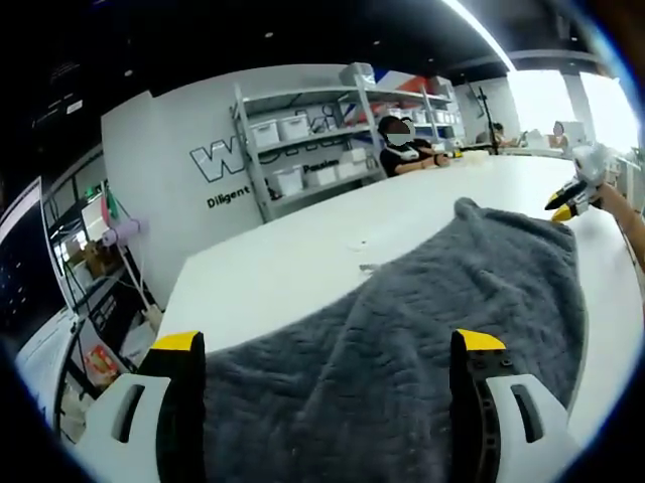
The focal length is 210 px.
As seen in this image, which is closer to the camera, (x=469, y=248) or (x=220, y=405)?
(x=220, y=405)

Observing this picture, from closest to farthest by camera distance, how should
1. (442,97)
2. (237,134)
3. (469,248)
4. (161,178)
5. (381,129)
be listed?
(469,248)
(381,129)
(161,178)
(237,134)
(442,97)

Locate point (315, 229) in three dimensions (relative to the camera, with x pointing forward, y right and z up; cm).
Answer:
(63.8, -3.1, 3.4)

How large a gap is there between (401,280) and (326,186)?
81.49 inches

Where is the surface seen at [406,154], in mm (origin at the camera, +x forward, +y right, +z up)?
(1530, 642, 696)

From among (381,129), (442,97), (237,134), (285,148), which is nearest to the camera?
(381,129)

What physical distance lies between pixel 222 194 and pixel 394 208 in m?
2.238

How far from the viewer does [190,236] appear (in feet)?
7.023

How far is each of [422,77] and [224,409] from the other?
19.307 ft

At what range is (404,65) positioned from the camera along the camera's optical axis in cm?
306.3

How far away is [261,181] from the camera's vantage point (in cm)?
188.0

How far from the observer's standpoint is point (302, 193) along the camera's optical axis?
215.2 centimetres

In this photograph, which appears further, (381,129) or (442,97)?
(442,97)

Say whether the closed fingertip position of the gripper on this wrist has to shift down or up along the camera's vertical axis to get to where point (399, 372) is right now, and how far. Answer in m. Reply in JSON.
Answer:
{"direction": "down", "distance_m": 0.065}

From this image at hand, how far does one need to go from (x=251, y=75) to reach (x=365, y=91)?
153.8 centimetres

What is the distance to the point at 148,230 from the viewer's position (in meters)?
1.794

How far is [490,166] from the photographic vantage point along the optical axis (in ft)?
3.016

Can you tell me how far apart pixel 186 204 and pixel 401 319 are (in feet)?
8.380

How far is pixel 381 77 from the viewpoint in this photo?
10.245 feet

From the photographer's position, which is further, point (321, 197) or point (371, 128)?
point (321, 197)

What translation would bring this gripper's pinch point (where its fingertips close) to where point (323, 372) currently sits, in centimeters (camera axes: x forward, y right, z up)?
(5.2, -0.1, -7.4)

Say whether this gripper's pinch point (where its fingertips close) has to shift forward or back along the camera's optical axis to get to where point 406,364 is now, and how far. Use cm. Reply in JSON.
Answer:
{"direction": "forward", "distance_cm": 3.5}

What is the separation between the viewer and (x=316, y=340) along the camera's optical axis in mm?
218

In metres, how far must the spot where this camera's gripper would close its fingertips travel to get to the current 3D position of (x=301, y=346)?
0.112

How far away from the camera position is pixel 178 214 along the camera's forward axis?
202.0cm

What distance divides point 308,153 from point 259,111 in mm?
891

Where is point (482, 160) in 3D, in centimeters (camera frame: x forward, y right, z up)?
(107.6, 104.2, 54.1)
